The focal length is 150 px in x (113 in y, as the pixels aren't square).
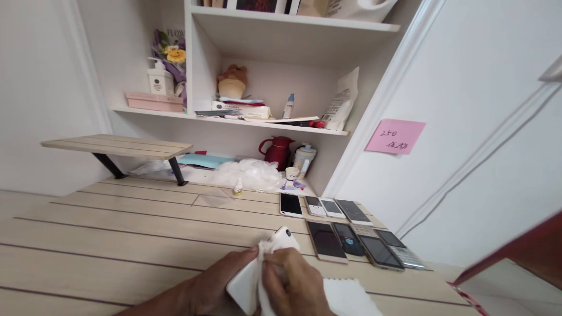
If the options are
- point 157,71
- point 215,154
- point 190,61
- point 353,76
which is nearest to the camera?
point 190,61

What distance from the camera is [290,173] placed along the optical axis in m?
0.78

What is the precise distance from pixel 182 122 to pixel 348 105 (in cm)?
93.9

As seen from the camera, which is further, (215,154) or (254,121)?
(215,154)

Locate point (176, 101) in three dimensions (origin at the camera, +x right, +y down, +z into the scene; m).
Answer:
(-0.425, -0.310, 0.550)

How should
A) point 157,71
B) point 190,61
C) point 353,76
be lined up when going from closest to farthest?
point 190,61 < point 353,76 < point 157,71

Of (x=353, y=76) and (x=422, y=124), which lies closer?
(x=353, y=76)

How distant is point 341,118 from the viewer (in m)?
0.56

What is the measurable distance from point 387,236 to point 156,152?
71.8 cm

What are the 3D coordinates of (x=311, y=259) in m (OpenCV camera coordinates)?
(0.064, 0.303, 0.363)

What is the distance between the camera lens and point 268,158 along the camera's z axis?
0.85 m

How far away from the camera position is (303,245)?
39.8 centimetres

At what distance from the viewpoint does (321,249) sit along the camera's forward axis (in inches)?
32.15

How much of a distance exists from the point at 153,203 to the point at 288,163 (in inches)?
25.89

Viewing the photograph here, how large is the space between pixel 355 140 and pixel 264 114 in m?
0.39

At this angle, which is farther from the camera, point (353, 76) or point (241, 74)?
point (241, 74)

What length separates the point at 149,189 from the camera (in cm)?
47.4

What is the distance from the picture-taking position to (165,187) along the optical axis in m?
0.50

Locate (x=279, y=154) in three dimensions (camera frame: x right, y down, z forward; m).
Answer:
(-0.012, -0.023, 0.824)

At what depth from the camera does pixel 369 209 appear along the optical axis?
73.4cm

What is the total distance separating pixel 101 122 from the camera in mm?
426

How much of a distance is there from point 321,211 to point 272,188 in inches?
8.41

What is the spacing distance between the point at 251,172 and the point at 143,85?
686 millimetres
